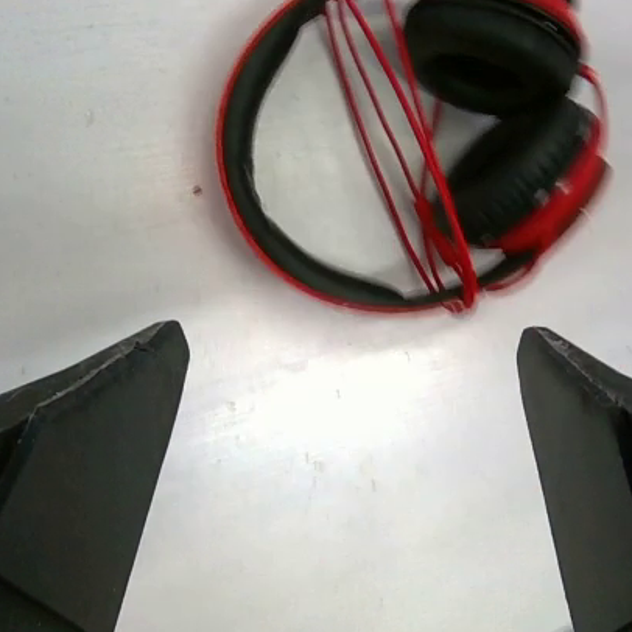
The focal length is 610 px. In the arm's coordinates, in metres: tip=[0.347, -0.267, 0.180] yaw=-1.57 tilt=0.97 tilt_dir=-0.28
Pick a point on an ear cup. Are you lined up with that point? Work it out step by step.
Ear cup: pixel (516, 162)
Spot straight below the gripper: (240, 312)
Gap right in the image ≈ 0.107 m
Gap up in the image ≈ 0.068 m
Image right, in the arm's axes = (cos(yaw), sin(yaw)) = (cos(-1.57), sin(-1.57)) = (0.001, -1.000)
Image up, in the arm's axes = (-sin(yaw), cos(yaw)) = (1.000, 0.001)
Move = gap right · image right + gap up · image up = 0.107 · (0.001, -1.000) + 0.068 · (1.000, 0.001) = (0.068, -0.107) m
Goal = tip + move = (0.347, -0.267) + (0.068, -0.107) = (0.415, -0.374) m
Distance to move = √(0.068² + (-0.107)²) = 0.127 m
Lined up (within 0.02 m)? 0.127 ≥ 0.02, so no
